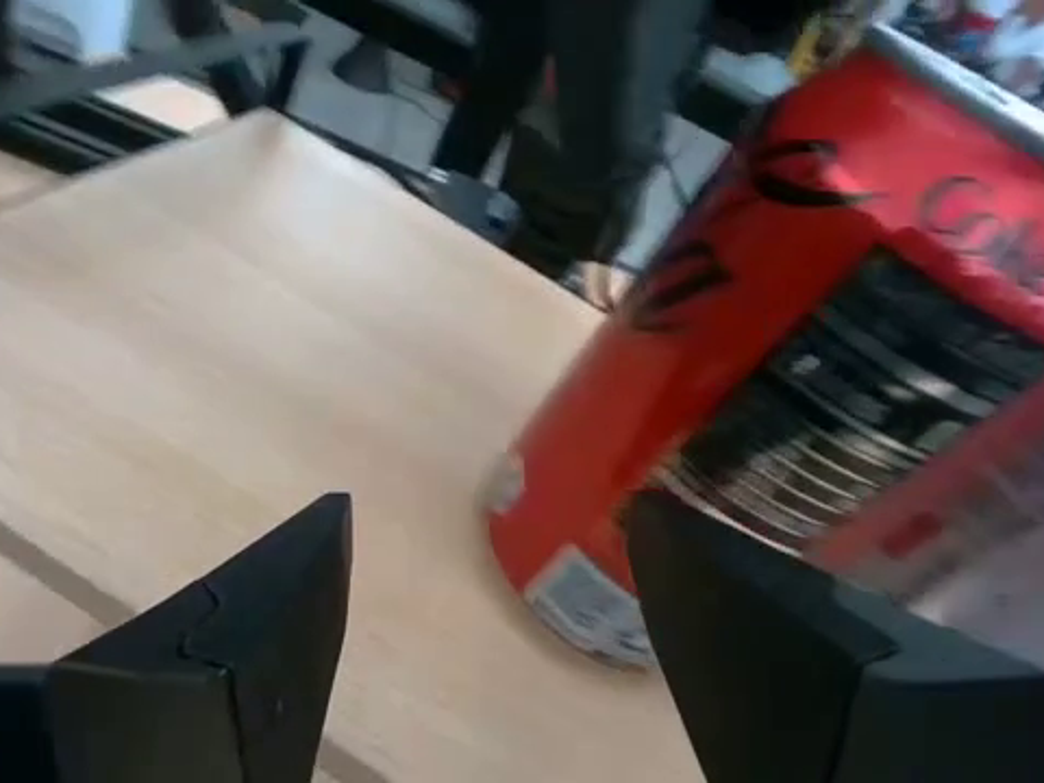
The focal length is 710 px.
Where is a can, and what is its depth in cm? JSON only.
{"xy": [879, 281], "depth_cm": 9.6}
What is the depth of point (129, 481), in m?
0.15
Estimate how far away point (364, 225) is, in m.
0.25
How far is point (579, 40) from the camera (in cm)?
10.1
